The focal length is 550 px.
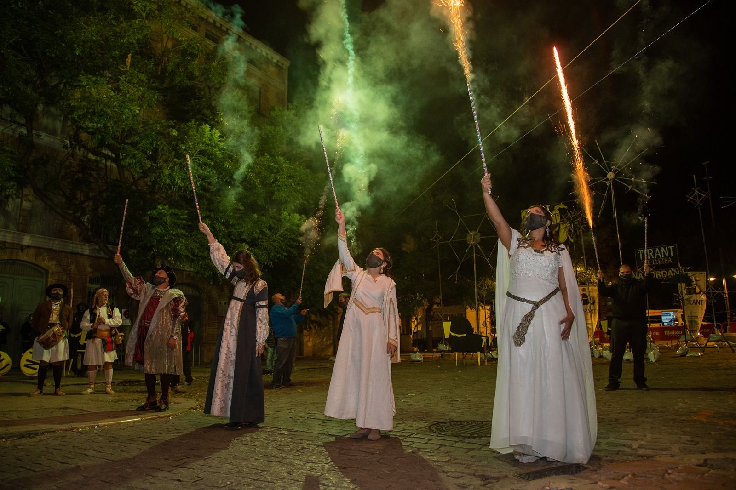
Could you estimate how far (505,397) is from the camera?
14.8ft

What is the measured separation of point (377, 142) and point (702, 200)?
1333 cm

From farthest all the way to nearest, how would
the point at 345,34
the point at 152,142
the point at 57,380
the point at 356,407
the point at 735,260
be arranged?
the point at 735,260
the point at 345,34
the point at 152,142
the point at 57,380
the point at 356,407

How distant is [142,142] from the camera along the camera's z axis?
14.9 metres

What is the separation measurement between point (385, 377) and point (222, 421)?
239 centimetres

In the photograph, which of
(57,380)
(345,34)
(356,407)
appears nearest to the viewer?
(356,407)

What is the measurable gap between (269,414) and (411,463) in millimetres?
3425

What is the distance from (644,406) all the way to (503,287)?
3543 mm

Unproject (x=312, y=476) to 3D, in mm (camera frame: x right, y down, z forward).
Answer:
(-395, 1654, 3926)

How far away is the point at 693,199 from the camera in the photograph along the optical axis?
2036 cm

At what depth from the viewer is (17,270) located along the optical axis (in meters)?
18.3

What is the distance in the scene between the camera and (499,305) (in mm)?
4945

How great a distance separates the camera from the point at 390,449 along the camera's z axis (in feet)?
16.0

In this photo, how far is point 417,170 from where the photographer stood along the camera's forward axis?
94.6 ft

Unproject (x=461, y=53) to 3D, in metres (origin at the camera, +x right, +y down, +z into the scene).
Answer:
(1.32, -2.71, 7.80)

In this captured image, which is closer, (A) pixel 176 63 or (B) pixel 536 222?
(B) pixel 536 222

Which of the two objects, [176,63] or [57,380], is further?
[176,63]

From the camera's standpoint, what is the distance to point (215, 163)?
15.9 meters

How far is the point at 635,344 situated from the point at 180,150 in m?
12.2

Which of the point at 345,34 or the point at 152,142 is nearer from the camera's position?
the point at 152,142

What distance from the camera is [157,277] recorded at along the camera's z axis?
7438mm

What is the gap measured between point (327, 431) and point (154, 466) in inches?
78.9

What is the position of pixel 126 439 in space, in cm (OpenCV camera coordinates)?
(-241, 194, 550)
